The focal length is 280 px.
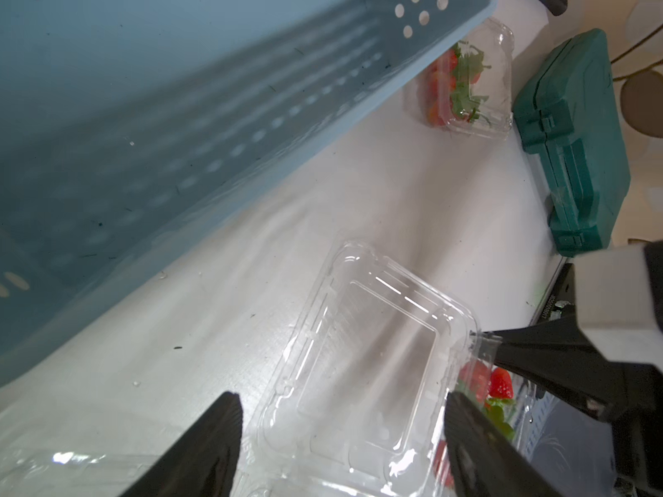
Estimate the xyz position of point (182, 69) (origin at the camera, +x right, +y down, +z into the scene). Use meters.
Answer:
(-0.081, -0.091, 0.156)

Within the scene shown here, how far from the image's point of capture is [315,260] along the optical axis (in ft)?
0.651

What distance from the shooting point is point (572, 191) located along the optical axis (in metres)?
0.344

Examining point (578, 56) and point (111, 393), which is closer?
point (111, 393)

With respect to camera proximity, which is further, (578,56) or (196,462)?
(578,56)

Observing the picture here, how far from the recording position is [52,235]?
130 millimetres

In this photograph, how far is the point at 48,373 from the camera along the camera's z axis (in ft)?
0.429

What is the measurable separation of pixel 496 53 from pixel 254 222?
26.8 cm

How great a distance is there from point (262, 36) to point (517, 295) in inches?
14.63

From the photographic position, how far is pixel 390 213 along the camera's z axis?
0.235 m

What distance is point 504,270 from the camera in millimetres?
327

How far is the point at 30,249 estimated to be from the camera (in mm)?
127

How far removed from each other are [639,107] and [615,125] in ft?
0.328

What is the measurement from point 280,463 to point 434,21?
30.4cm

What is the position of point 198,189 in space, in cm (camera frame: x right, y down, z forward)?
(-7.4, -3.1, 15.9)

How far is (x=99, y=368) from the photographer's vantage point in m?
0.140

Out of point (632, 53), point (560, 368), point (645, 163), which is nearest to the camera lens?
point (560, 368)

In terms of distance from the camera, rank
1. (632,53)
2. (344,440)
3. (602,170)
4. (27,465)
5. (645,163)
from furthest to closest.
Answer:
1. (645,163)
2. (632,53)
3. (602,170)
4. (344,440)
5. (27,465)

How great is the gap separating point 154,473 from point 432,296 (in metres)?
0.239

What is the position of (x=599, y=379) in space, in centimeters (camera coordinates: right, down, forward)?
(13.9, 6.4, 13.9)

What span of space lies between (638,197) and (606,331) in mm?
623

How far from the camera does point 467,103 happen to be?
238 mm
